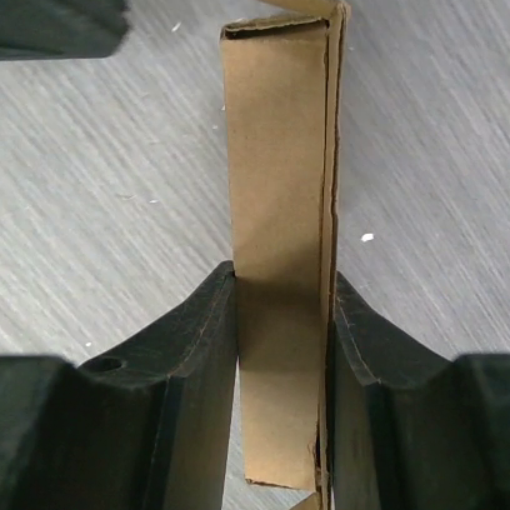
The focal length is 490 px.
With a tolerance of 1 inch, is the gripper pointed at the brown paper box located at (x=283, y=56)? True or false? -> false
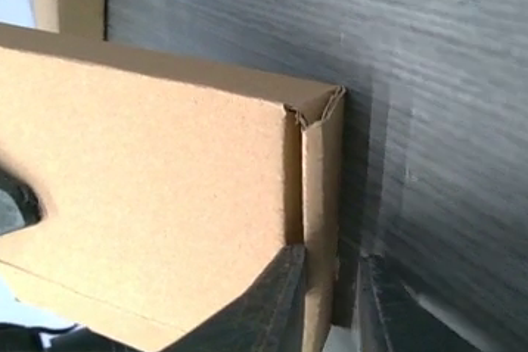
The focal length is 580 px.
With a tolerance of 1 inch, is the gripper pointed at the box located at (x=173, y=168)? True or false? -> false
